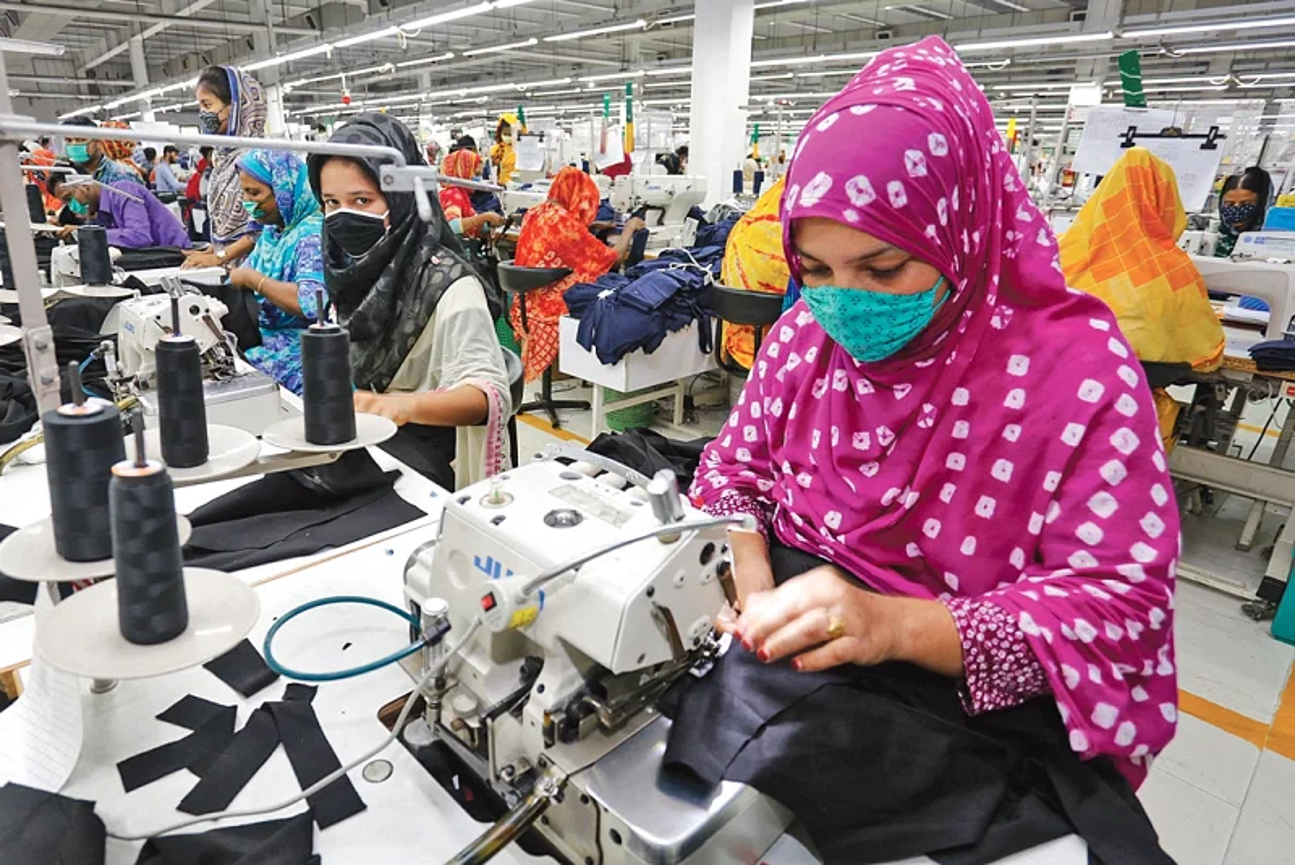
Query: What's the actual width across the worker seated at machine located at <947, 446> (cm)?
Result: Probably around 46.8 centimeters.
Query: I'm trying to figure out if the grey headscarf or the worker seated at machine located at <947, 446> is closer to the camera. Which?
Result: The worker seated at machine is nearer the lens.
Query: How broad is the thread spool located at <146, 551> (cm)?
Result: Probably around 5.4 centimeters.
